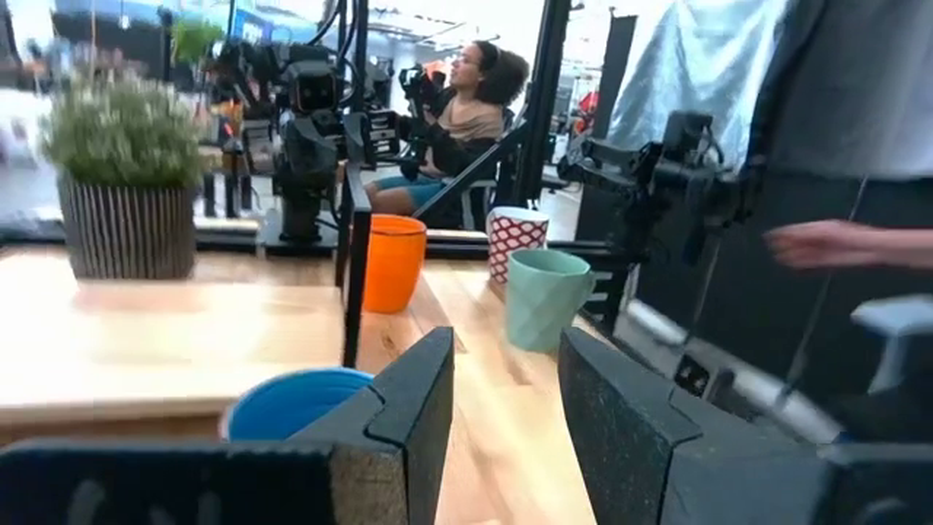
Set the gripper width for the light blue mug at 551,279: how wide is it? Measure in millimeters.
84
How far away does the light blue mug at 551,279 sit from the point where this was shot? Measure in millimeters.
491
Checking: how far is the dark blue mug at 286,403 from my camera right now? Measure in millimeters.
249
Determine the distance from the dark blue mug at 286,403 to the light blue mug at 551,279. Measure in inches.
12.2
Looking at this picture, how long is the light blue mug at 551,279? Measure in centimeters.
12.0
